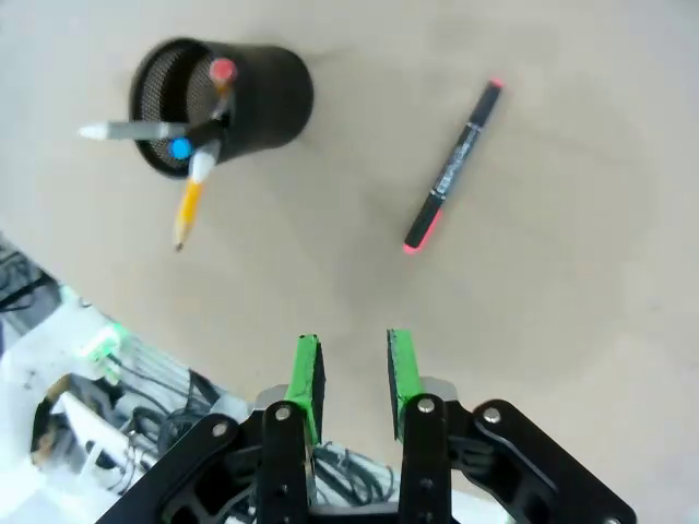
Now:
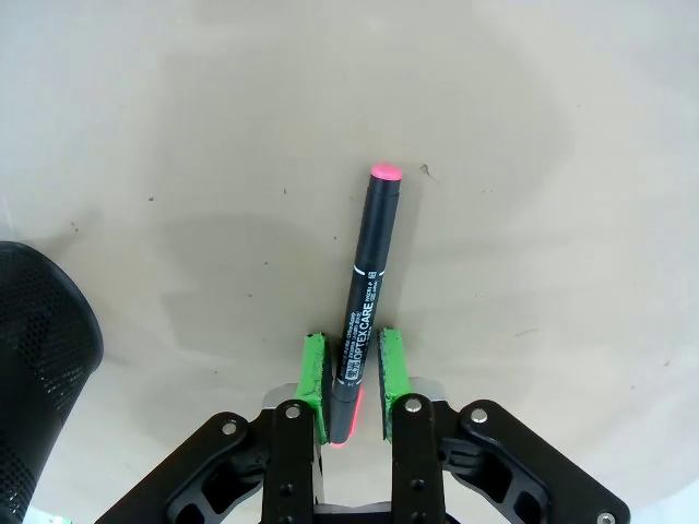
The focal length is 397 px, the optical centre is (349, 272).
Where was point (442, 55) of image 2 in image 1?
[541, 36]
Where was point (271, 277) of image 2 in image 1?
[430, 111]
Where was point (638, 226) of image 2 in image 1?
[634, 163]
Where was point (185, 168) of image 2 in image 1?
[411, 43]
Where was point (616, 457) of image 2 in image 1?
[603, 407]
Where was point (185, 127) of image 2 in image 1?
[419, 26]
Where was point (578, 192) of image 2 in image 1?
[597, 125]
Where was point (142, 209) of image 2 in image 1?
[380, 54]
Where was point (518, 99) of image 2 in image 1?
[571, 66]
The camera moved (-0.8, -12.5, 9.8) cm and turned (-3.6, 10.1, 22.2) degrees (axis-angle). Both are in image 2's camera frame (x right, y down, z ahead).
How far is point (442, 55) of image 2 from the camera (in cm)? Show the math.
In image 1: (541, 36)
Lens distortion: too large to triangulate
Estimated depth ≈ 9.7 cm
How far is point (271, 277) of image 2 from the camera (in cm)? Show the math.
In image 1: (430, 111)
Lens distortion: too large to triangulate
Estimated depth ≈ 13.6 cm
